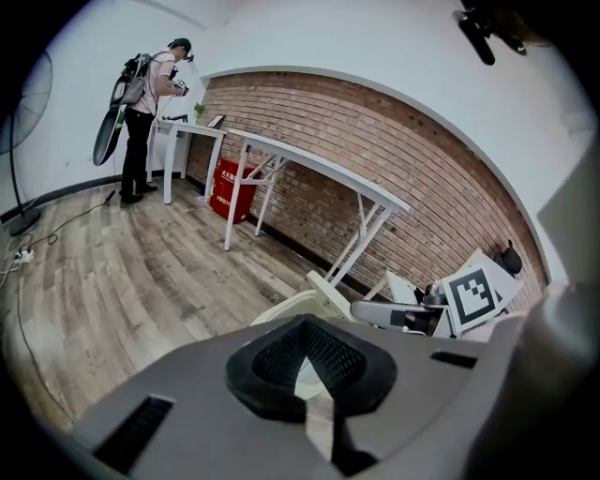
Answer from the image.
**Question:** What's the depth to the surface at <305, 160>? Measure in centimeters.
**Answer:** 52.2

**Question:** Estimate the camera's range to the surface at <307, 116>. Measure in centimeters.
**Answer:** 86.6

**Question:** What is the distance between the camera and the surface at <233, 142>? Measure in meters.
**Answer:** 1.159

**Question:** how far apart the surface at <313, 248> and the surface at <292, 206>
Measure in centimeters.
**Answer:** 40.2

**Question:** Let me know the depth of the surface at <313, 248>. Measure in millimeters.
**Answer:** 1214

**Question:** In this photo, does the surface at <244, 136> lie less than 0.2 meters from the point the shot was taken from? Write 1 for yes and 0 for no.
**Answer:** 0

